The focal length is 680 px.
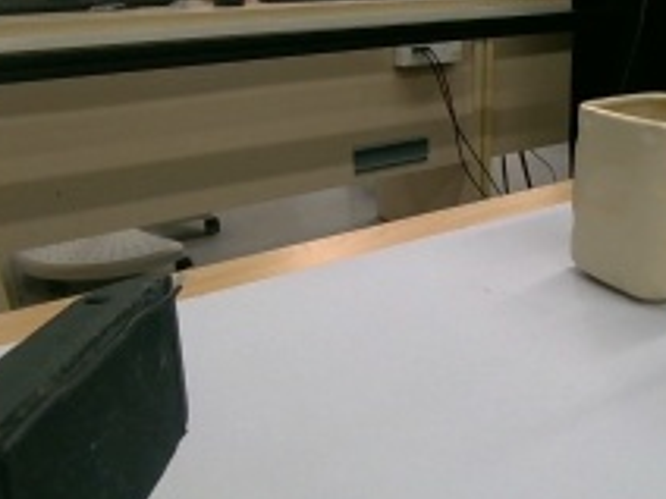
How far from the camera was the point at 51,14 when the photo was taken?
1.423m

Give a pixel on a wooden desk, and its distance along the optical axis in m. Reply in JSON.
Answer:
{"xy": [221, 117], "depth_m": 1.457}

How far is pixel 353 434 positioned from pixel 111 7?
4.411ft

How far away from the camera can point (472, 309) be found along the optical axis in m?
0.394

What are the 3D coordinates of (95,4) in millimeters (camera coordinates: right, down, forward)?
(-496, -520, 1526)

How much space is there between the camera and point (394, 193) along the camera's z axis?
2.137 metres

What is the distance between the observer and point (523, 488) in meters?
0.254

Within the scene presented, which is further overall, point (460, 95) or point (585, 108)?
point (460, 95)

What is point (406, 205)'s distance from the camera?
207.7 centimetres

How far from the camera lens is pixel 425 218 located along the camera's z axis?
0.606 metres

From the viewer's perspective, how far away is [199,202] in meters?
1.514

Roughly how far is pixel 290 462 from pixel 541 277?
0.218m

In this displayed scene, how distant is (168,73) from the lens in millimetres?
1380

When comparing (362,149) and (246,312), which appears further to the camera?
(362,149)

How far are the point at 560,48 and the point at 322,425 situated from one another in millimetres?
1654

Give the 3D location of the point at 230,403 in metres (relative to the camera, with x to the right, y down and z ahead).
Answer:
(-0.047, 0.073, 0.328)

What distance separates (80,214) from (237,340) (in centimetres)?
113.1

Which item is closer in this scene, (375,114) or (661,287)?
(661,287)
